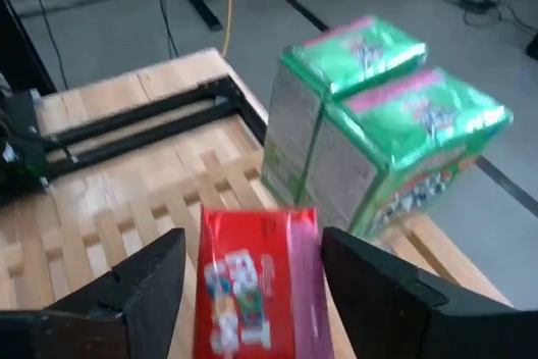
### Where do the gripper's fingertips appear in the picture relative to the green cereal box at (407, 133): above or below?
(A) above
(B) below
B

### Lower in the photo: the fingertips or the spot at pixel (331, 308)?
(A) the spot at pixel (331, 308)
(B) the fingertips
A

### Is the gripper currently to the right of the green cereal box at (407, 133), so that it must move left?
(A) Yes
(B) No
B

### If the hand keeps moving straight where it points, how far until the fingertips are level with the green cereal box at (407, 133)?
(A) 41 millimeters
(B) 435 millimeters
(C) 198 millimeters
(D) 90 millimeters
A

